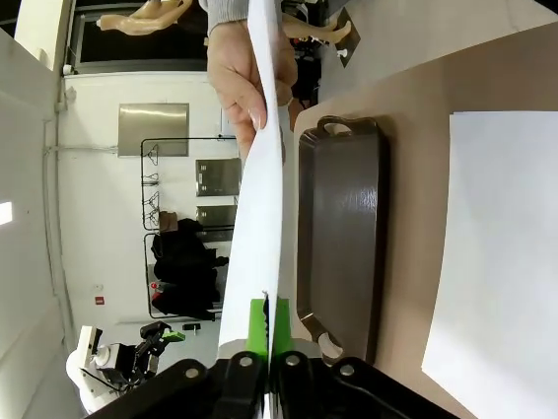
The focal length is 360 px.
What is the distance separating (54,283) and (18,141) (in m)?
1.738

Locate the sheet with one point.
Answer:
[263,166]

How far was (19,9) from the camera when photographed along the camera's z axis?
3.011 m

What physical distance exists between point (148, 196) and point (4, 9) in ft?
10.500

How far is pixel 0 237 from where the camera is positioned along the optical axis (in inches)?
93.02

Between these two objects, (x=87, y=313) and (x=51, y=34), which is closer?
(x=51, y=34)

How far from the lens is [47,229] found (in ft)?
11.139

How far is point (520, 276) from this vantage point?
254mm

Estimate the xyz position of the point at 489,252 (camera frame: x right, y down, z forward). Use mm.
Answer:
(197, 39, 290)

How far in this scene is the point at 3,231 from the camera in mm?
2421

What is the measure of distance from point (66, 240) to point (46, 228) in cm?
40.8

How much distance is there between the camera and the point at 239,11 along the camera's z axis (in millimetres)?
283

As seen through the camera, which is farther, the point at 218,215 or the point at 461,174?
the point at 218,215

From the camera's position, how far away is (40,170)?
325.6 centimetres

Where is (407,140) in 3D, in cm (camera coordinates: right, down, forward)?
(15.6, -8.4, 40.8)

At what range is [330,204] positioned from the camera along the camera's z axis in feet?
2.030

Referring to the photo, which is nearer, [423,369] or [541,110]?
[541,110]

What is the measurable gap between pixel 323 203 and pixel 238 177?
3676 mm
